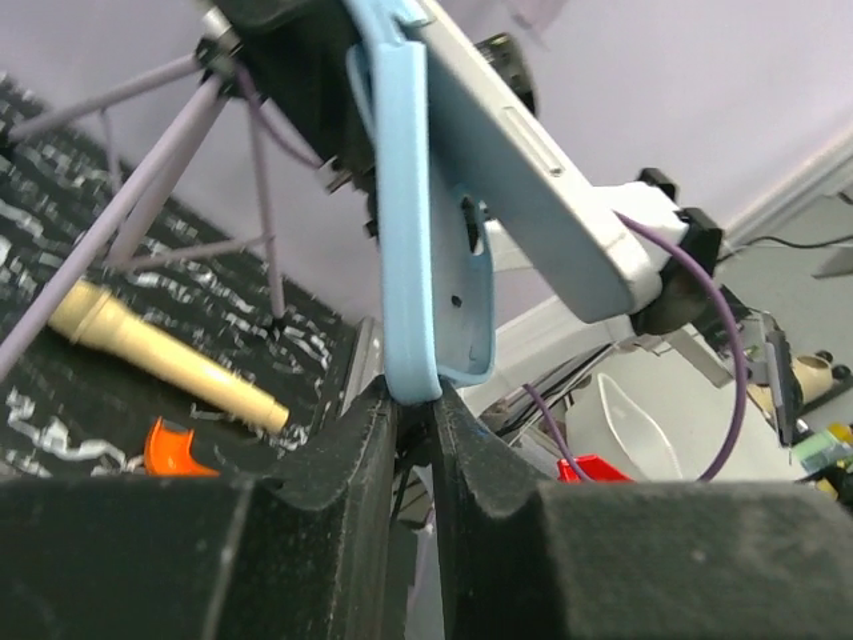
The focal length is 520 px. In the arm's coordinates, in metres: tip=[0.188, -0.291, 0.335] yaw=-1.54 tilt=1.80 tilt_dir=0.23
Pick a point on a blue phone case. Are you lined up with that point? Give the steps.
Blue phone case: at (404, 227)
Where the gripper would land if lowered straight down: below the picture
Gap right in the picture ≈ -0.032 m
Gap up in the picture ≈ 0.005 m
Picture right, in the arm's axes = (cos(yaw), sin(yaw)) = (cos(-1.54), sin(-1.54)) = (0.031, -1.000)
Picture up, in the arm's axes = (-sin(yaw), cos(yaw)) = (1.000, 0.031)
Move = gap right × picture right + gap up × picture up = -0.032 × (0.031, -1.000) + 0.005 × (1.000, 0.031) = (0.004, 0.032) m
New position = tip + move = (0.188, -0.291) + (0.004, 0.032) = (0.192, -0.259) m
Distance to move = √(0.004² + 0.032²) = 0.032 m
Lined up (within 0.02 m)? 0.032 ≥ 0.02, so no
